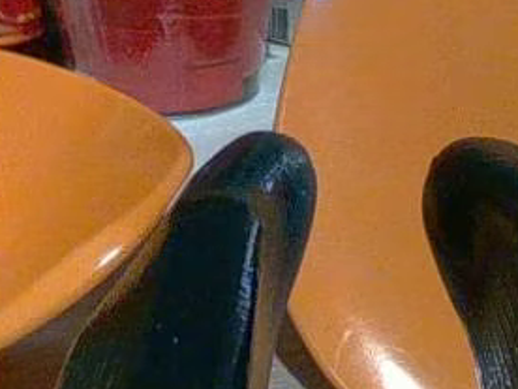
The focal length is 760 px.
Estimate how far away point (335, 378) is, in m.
0.191
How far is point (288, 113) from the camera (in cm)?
20.2
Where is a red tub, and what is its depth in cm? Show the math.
Position in the image: (158, 21)
Edge pixels: (57, 15), (265, 24)
Apparent span = √((265 − 57)² + (24 − 15)²) = 208 px
Real span ≈ 10.4 cm
Distance = focal length × real span ÷ apparent span = 760 × 10.4 ÷ 208 = 38.0 cm
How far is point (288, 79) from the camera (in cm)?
20.4
